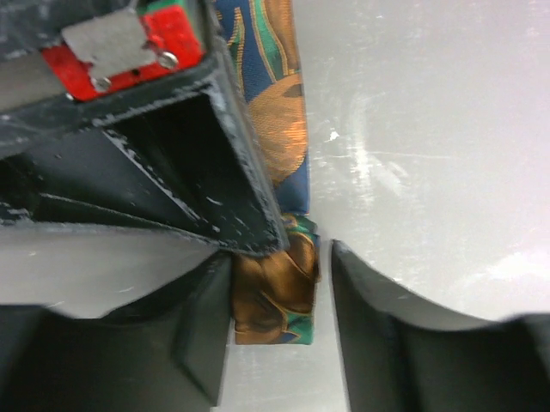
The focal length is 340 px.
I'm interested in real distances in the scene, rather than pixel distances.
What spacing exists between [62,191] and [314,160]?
0.315 feet

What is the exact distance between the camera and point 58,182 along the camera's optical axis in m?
0.082

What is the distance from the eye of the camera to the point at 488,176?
0.157 m

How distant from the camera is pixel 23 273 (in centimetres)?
14.6

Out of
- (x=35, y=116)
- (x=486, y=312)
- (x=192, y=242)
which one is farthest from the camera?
(x=486, y=312)

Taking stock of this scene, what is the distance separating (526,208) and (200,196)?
0.522 feet

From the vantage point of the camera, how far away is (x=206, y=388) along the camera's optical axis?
0.096 meters

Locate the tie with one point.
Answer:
[275,145]

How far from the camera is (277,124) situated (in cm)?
12.7

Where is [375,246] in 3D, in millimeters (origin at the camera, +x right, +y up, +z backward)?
(45, -19, -159)

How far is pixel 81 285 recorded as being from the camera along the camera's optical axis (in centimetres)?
15.0

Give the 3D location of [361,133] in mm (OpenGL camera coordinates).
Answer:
(36, 32, -147)

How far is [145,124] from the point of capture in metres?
0.069

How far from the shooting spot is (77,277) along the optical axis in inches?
5.85

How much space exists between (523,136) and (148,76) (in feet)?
0.560

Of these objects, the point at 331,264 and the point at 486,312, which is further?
the point at 486,312

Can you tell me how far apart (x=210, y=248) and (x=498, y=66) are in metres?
0.151

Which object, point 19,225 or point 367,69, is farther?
point 367,69
